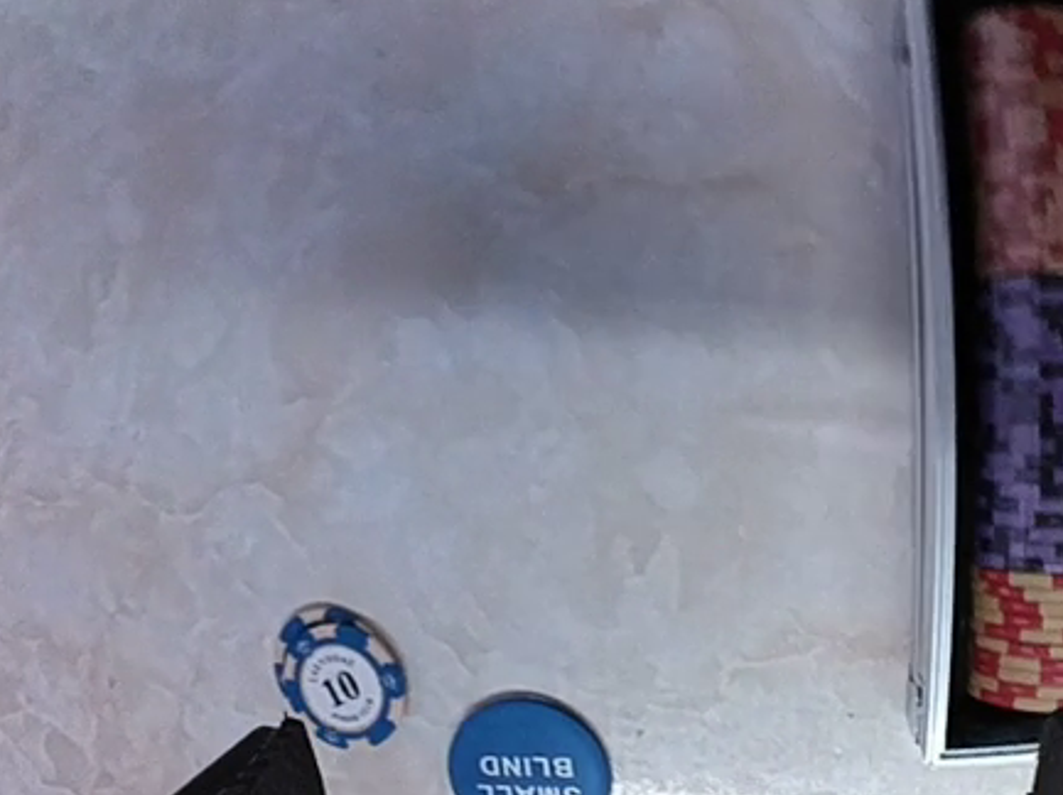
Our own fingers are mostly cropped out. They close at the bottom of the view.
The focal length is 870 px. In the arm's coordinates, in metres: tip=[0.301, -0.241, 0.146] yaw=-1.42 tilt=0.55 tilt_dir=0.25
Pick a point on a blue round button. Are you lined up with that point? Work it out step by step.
Blue round button: at (526, 764)
Where the gripper would land: (702, 581)
Gap right in the picture ~ -0.052 m
Gap up in the picture ~ -0.055 m
Picture right, in the arm's axes = (cos(yaw), sin(yaw)) = (cos(-1.42), sin(-1.42)) = (0.150, -0.989)
Picture up, in the arm's axes = (-sin(yaw), cos(yaw)) = (0.989, 0.150)
Move = gap right * picture right + gap up * picture up = -0.052 * (0.150, -0.989) + (-0.055) * (0.989, 0.150) = (-0.062, 0.043) m
Goal = tip + move = (0.301, -0.241) + (-0.062, 0.043) = (0.239, -0.198) m
Distance to move = sqrt((-0.062)**2 + 0.043**2) = 0.075 m
Lined up (within 0.02 m)? 0.075 >= 0.02, so no
